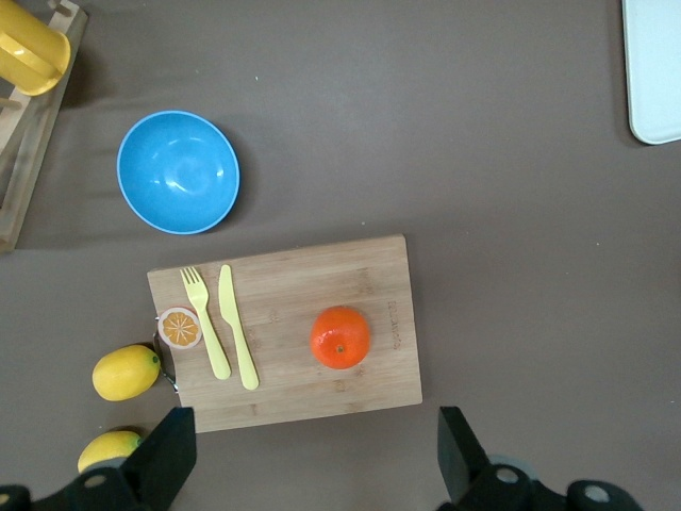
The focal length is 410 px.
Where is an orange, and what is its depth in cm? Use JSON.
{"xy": [341, 338], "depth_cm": 48.4}
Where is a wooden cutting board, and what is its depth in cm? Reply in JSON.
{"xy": [309, 389], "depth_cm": 56.1}
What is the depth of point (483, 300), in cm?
54.9
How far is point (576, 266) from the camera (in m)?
0.54
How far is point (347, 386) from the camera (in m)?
0.56
